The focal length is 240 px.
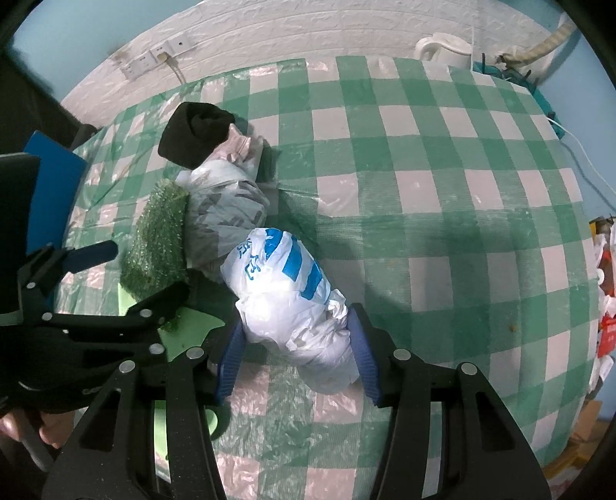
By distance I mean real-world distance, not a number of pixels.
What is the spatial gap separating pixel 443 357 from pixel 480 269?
0.063m

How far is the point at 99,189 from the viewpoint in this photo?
0.670 ft

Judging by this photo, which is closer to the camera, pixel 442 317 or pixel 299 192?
pixel 442 317

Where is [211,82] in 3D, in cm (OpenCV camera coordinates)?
(-9.6, -18.5, 20.4)

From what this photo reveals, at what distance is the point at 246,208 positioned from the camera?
0.450ft

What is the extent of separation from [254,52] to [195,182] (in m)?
0.753

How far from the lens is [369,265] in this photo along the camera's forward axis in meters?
0.145

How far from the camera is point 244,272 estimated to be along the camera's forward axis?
10.4 cm

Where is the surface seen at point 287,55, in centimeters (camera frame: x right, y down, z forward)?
(-3.6, -64.2, 59.5)

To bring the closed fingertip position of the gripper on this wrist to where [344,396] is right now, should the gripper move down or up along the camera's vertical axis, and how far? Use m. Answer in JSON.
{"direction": "down", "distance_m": 0.051}

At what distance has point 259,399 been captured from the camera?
12.7 centimetres

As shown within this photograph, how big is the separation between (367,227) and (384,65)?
0.553 ft

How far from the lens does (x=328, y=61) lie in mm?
178

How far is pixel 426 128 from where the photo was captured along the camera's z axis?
0.159 metres

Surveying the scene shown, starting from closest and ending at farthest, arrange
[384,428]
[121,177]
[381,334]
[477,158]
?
[381,334], [384,428], [477,158], [121,177]

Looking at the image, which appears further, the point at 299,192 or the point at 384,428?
the point at 299,192

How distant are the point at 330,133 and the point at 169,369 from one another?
0.188 meters

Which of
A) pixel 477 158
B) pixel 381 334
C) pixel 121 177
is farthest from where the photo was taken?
pixel 121 177

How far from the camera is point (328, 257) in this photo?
15.2 cm

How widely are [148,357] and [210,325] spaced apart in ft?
0.219

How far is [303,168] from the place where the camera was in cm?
17.3

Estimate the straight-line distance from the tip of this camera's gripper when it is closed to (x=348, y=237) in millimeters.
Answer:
60

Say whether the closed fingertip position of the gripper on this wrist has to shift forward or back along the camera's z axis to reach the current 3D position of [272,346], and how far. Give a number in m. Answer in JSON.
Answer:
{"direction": "back", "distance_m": 0.030}

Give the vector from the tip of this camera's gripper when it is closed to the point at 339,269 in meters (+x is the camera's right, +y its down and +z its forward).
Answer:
(0.025, -0.024, 0.020)

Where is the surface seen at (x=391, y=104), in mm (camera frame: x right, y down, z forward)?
(82, -127, 168)

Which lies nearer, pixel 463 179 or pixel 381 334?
pixel 381 334

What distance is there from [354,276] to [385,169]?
0.083m
